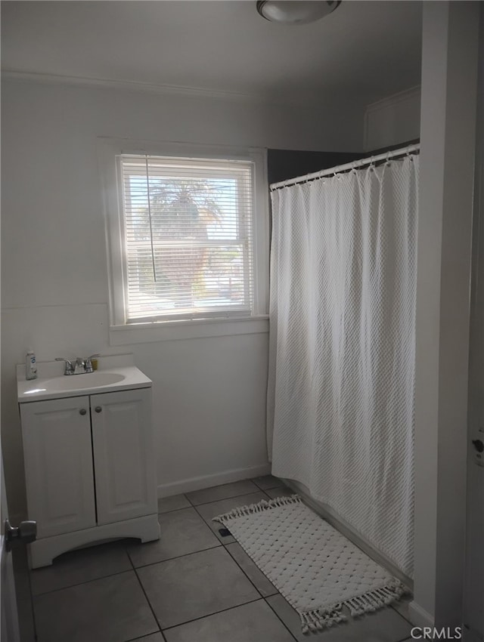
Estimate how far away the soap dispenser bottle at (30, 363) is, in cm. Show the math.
Edges: (31, 350), (31, 380)
Physical size ~ 15.9 cm
Size in pixels = 380 - 350 = 30 px
Focal length ~ 520 px
Distance = focal length * physical size / size in pixels = 520 * 15.9 / 30 = 275.6 cm
